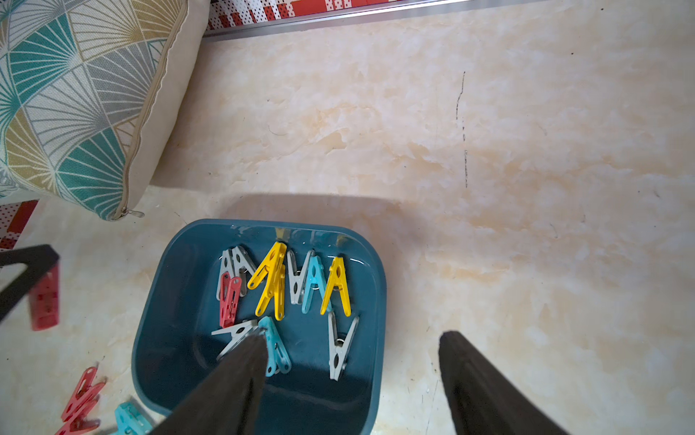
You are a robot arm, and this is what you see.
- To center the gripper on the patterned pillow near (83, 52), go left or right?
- left
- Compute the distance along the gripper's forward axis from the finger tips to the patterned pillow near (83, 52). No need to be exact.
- 27 cm
